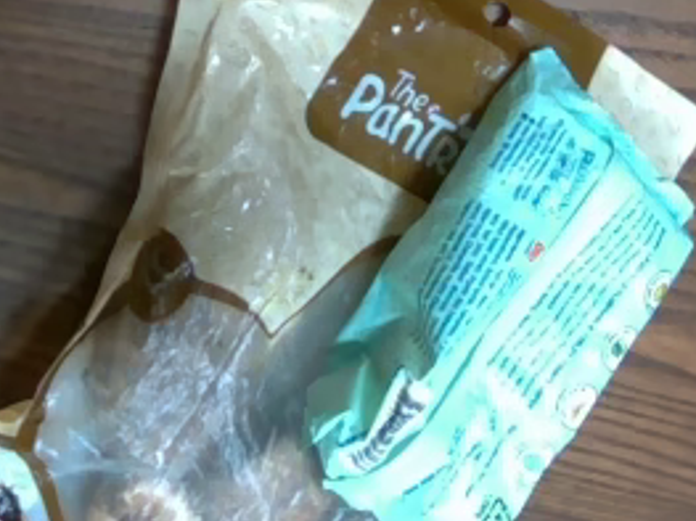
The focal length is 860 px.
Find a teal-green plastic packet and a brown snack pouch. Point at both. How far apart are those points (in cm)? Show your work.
Teal-green plastic packet: pixel (498, 321), depth ~ 21.4 cm
Brown snack pouch: pixel (353, 35), depth ~ 21.4 cm
Gap across the image ~ 8.0 cm
Depth gap = 21.4 - 21.4 = 0.0 cm
Total distance = sqrt(gap across the image**2 + depth gap**2) = sqrt(8.0**2 + 0.0**2) = 8.0 cm
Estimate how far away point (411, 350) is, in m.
0.209
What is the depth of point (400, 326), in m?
0.213
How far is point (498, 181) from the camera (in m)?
0.213
